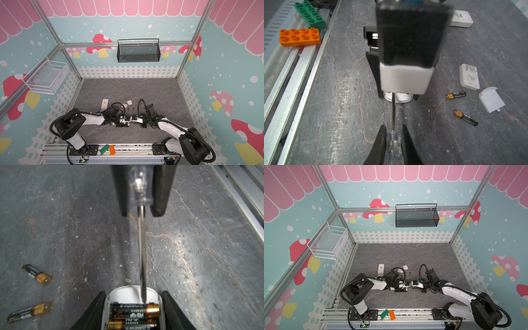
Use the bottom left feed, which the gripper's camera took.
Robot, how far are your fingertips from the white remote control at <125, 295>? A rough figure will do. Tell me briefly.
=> Measured at the fingertips, my distance to the white remote control at <125, 295> is 1 cm.
